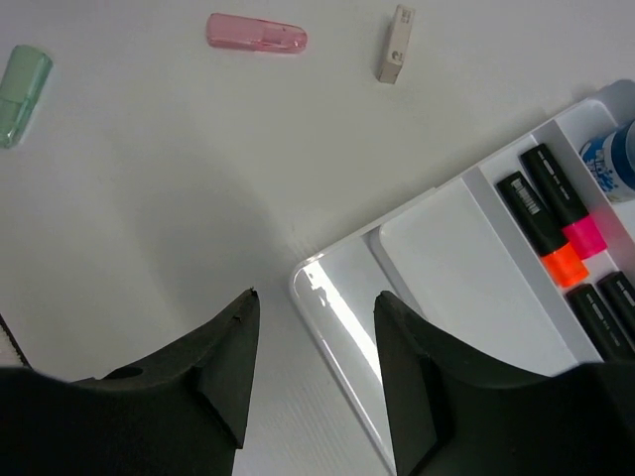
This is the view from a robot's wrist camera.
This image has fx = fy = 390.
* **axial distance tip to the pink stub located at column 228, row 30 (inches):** 10.7
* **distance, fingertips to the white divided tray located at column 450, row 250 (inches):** 8.4
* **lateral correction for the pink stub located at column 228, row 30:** left
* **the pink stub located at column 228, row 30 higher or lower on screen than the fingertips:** higher
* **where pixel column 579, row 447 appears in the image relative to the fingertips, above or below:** below
